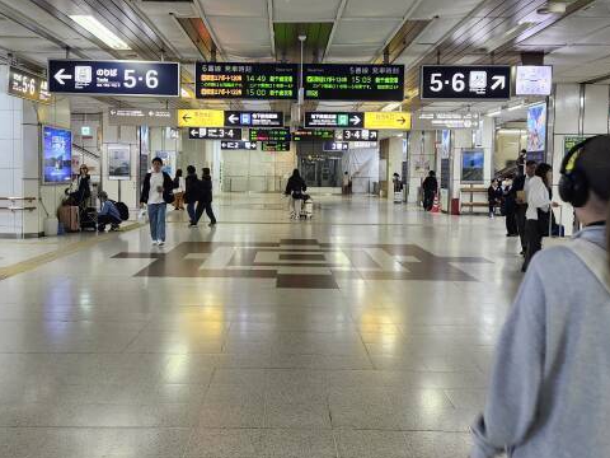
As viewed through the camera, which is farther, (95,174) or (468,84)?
(95,174)

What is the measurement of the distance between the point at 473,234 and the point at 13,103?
1129 centimetres

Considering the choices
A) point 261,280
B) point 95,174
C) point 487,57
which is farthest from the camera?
point 95,174

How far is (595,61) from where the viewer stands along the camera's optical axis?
43.1 ft

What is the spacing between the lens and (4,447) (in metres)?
3.66

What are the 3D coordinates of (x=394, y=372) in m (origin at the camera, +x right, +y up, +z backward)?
(0.70, -1.12, -5.18)

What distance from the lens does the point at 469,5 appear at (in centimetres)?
927

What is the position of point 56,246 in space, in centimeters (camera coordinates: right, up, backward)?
(-506, -35, -1309)

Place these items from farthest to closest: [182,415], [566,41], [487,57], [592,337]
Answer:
[487,57] → [566,41] → [182,415] → [592,337]

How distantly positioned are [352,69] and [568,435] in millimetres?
11304

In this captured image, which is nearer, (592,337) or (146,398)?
(592,337)

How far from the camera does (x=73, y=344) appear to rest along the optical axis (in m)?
5.83

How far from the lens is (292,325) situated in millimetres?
6669

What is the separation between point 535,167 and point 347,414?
6906mm

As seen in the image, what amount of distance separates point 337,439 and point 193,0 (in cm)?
698

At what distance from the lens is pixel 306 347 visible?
584 centimetres

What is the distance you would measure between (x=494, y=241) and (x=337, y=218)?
7021mm

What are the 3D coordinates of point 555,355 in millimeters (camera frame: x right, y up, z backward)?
(579, -292, -1539)

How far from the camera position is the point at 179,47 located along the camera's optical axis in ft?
41.3

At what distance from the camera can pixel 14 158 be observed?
14.2 metres

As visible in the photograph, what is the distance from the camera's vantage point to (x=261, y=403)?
14.5 feet

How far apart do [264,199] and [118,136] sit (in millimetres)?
12399

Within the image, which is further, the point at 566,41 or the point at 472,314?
the point at 566,41
